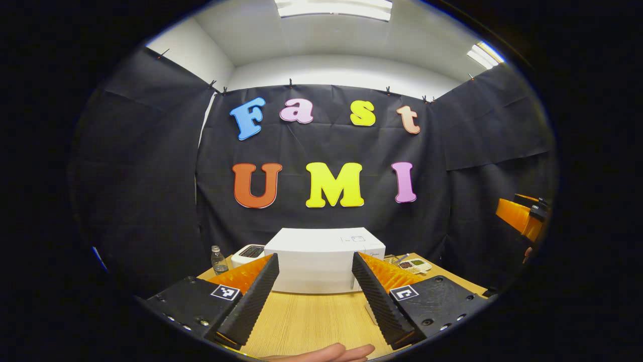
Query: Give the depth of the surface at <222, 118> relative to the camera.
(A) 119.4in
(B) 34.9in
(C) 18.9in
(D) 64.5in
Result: B
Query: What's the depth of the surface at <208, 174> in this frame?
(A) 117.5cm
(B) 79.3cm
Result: B
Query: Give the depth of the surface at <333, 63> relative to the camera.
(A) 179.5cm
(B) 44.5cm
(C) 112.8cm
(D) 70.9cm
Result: C
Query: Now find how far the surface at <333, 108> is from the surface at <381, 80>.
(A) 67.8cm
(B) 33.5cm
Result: A
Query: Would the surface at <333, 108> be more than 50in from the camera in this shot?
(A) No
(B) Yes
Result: A
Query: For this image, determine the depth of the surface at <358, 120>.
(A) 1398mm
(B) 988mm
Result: B
